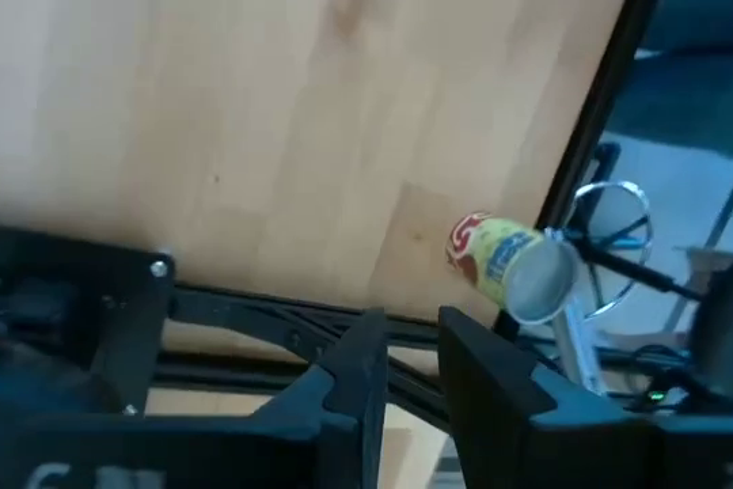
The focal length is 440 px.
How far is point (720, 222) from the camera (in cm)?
155.5
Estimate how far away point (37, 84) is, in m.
0.239
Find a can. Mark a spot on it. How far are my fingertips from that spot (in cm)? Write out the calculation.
Where the fingertips would meet: at (407, 326), depth ≈ 11.0 cm
Can: at (520, 265), depth ≈ 29.7 cm
Ahead = object depth - fingertip depth = 29.7 - 11.0 = 18.7 cm
Right of the fingertips ≈ 9.4 cm
Down from the fingertips ≈ -0.8 cm
Total distance = √(ahead² + right² + down²) = √(18.7² + 9.4² + (-0.8)²) = 20.9 cm
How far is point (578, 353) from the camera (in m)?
0.351
